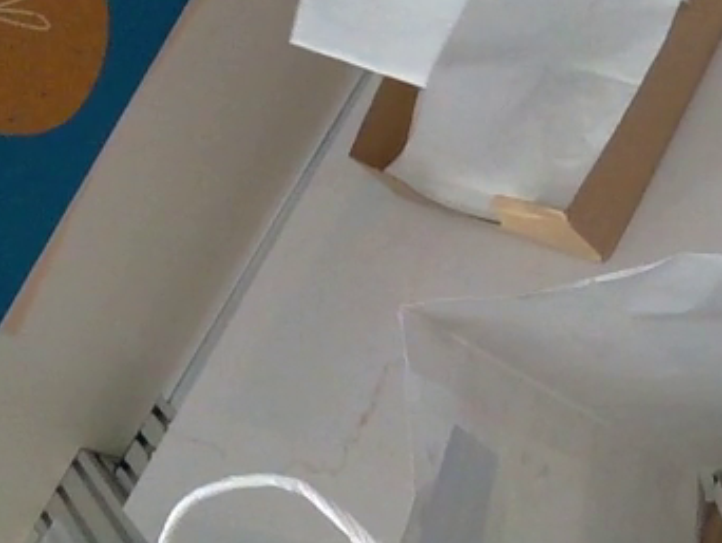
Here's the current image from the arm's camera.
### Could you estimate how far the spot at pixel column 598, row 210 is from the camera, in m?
~0.481 m

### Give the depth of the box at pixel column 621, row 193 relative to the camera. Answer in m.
~0.490 m

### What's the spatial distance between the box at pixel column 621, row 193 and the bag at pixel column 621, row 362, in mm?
~285 mm

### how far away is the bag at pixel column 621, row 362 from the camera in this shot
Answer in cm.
~22.7 cm

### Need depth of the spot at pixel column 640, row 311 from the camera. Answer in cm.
~19.4 cm

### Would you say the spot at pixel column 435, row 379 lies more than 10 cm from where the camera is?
yes

